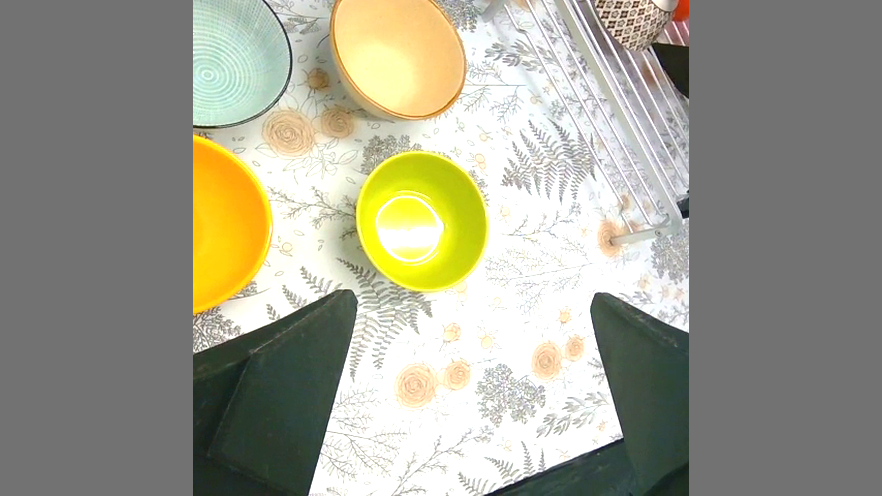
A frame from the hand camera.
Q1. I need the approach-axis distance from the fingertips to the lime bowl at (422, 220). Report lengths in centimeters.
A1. about 17.4 centimetres

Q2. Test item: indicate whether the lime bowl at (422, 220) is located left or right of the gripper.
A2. left

